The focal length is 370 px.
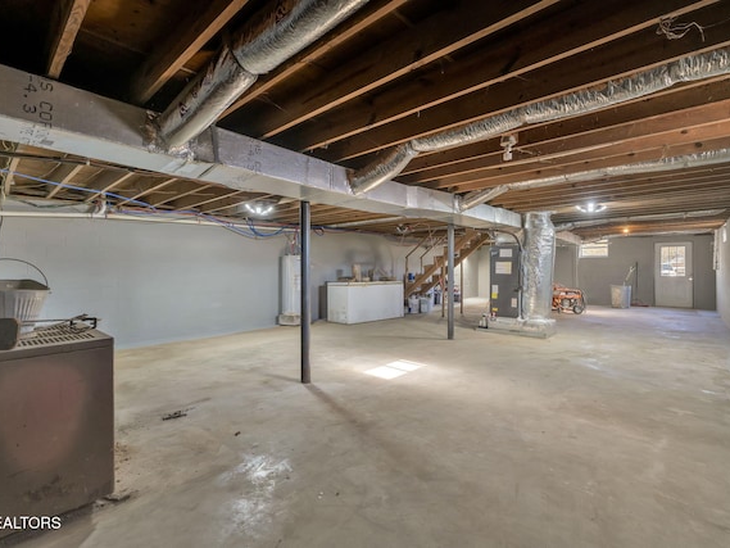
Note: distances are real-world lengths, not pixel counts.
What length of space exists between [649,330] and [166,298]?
8.02 m

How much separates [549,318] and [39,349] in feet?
20.6

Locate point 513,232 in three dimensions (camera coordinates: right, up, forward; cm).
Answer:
(247, 68, 617)

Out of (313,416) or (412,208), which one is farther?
(412,208)

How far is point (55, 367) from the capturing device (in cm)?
157

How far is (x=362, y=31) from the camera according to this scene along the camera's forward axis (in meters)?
1.63

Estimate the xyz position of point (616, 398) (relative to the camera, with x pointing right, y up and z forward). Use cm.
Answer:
(212, -105, 315)

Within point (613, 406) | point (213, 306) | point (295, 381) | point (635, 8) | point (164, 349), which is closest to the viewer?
point (635, 8)

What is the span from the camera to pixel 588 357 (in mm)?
4572

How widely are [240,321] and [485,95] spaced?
5388 mm

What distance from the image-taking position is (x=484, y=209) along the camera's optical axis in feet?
16.2

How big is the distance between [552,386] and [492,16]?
3.15m

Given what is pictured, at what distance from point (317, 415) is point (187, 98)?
2.21 metres

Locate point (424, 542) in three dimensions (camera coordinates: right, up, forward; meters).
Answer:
(0.24, -1.09, 1.49)

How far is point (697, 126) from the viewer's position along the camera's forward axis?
2.34 metres

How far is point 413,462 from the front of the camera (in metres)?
2.09

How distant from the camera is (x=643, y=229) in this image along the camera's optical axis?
351 inches

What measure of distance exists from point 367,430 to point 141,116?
7.56 ft

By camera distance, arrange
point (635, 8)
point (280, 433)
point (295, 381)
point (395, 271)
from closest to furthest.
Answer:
point (635, 8) < point (280, 433) < point (295, 381) < point (395, 271)

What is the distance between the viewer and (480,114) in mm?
2138

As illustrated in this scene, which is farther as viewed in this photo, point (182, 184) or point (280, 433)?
point (182, 184)

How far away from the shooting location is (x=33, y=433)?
1518mm

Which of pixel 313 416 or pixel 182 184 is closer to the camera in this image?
pixel 313 416
